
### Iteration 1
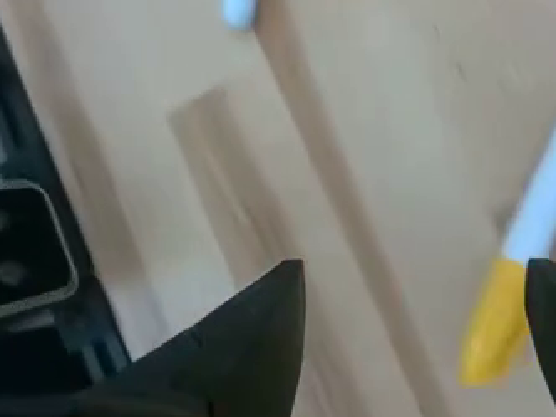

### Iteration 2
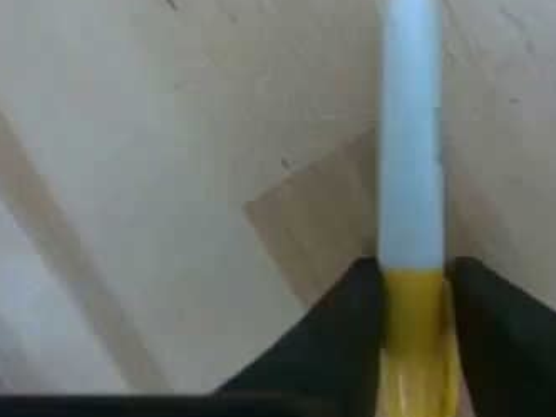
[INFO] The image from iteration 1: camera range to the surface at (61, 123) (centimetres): 22
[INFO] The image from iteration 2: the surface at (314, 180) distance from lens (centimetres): 9
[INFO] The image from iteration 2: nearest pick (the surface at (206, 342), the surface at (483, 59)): surface at (483, 59)
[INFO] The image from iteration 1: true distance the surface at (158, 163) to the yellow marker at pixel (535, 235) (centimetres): 13
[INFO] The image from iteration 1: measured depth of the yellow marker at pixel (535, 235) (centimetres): 13
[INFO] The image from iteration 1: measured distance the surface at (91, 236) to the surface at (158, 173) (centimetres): 4
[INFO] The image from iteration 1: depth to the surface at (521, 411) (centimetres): 15
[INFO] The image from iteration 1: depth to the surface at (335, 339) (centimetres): 17
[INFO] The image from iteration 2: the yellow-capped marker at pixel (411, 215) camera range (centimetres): 8
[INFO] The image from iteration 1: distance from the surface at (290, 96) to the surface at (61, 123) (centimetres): 9
